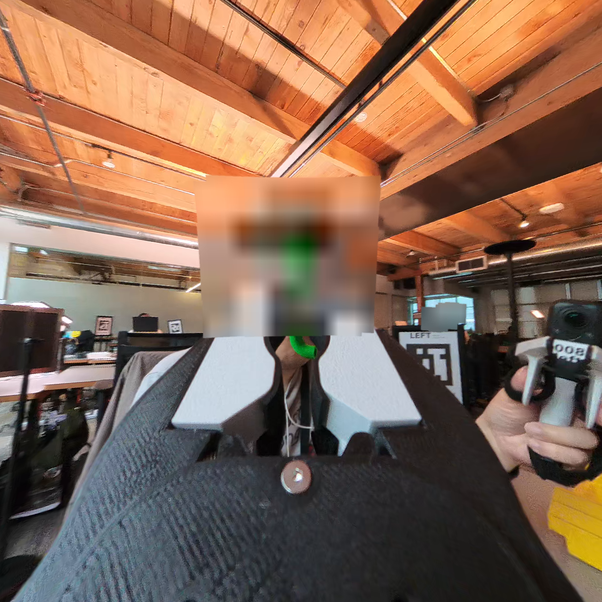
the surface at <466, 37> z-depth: 209 cm
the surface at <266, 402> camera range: 7 cm
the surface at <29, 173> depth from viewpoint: 387 cm
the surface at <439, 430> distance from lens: 6 cm
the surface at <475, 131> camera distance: 266 cm
